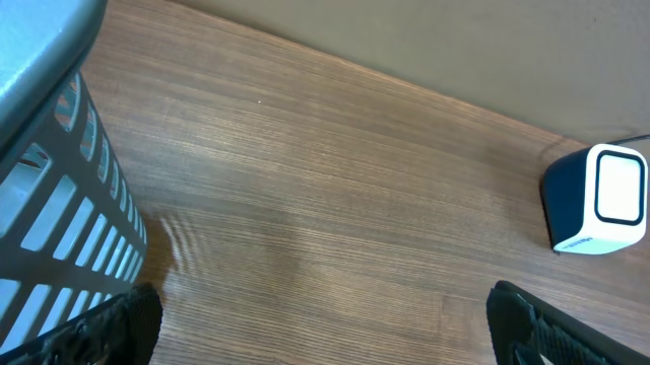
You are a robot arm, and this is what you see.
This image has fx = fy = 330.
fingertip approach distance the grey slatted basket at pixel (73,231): 46 mm
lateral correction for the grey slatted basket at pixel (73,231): Left
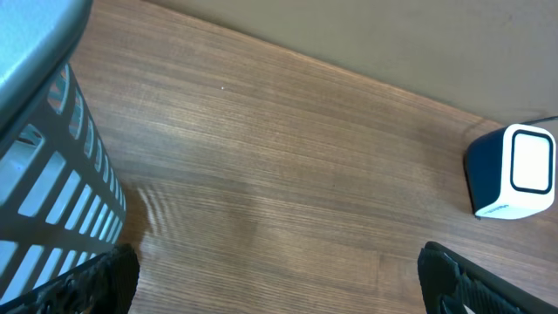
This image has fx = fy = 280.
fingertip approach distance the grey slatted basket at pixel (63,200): 48 mm
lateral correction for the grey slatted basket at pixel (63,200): Left
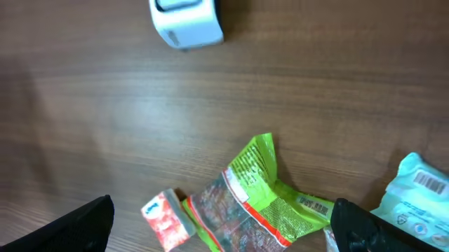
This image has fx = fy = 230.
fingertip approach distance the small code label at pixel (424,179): 119 mm
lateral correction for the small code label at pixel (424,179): Right
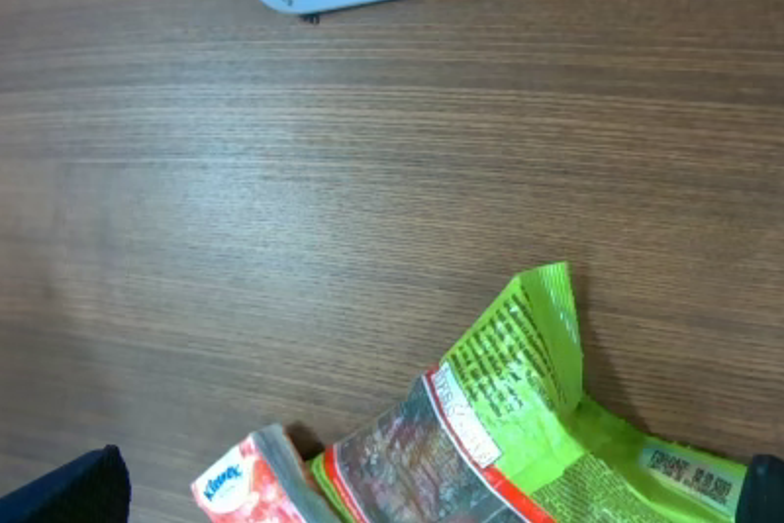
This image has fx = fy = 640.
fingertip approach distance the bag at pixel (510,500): 121 mm
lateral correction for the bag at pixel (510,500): Right
